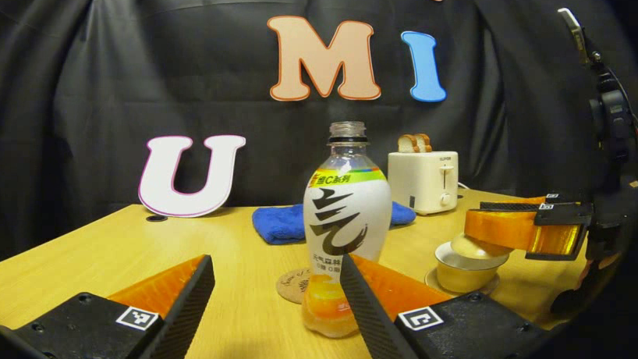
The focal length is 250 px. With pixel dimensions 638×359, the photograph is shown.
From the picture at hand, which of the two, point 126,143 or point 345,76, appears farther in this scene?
point 345,76

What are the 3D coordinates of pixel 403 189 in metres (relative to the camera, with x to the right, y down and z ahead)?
(0.226, 0.034, 0.639)

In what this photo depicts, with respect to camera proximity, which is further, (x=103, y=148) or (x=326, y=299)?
(x=103, y=148)

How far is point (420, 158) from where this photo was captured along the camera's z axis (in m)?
0.56

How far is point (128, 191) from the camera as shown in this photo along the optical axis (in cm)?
58.0

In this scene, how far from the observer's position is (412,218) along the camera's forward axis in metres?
0.50

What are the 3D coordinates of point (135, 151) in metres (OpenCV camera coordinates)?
(-0.525, -0.076, 0.575)

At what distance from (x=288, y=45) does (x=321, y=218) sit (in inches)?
28.16

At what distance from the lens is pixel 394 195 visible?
2.292ft

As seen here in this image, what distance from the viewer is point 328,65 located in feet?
2.33

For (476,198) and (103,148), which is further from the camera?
(476,198)

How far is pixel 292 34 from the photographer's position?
661 millimetres

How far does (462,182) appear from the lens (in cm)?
92.8

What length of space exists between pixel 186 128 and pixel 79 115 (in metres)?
0.39

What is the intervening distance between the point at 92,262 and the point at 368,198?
374 mm

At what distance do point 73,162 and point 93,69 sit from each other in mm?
354

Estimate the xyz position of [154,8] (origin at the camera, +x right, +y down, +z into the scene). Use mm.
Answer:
(-526, -637, 504)

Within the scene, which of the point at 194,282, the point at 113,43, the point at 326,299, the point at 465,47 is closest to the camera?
the point at 194,282

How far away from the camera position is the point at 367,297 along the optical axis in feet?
0.33

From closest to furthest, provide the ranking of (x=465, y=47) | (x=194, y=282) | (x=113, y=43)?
(x=194, y=282)
(x=113, y=43)
(x=465, y=47)

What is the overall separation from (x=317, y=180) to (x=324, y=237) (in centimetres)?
4.1

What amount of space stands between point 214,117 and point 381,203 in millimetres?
628

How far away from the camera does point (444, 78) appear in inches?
33.50
